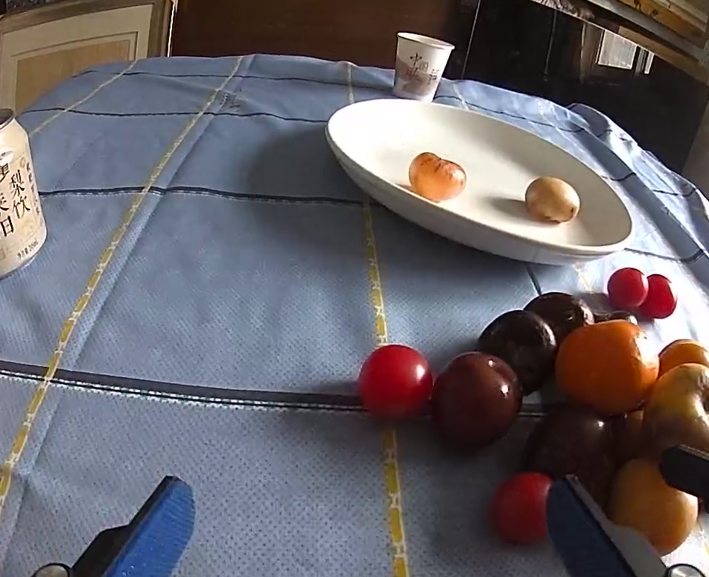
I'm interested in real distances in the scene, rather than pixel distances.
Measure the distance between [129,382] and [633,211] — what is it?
49.3 cm

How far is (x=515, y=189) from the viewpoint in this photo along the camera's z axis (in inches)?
14.83

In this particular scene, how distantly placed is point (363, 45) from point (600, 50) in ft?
2.443

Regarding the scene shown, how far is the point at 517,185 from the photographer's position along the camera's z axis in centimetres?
38.3

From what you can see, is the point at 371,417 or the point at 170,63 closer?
the point at 371,417

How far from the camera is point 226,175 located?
325mm

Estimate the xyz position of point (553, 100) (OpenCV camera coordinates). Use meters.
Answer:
(0.616, -0.618, 1.274)

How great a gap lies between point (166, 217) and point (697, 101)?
1786 mm

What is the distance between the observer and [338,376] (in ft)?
0.658

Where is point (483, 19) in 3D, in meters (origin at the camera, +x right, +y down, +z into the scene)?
(0.358, -0.794, 1.131)

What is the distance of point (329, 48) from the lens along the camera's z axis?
122.4 cm

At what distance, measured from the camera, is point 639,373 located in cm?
15.7

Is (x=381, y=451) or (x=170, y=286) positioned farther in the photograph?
(x=170, y=286)

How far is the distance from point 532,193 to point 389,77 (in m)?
0.376

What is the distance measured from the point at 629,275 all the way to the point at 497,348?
14.3 centimetres

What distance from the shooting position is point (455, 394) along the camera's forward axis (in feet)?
0.550

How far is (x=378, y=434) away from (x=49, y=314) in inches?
7.00

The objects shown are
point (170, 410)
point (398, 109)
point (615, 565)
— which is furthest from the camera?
point (398, 109)

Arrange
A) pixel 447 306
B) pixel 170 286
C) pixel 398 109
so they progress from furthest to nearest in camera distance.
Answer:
1. pixel 398 109
2. pixel 447 306
3. pixel 170 286

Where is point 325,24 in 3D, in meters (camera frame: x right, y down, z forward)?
(-0.087, -0.778, 1.180)

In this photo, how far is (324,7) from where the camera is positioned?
1.151 meters

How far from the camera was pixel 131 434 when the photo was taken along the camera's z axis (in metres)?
0.161

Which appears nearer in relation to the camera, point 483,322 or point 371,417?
point 371,417
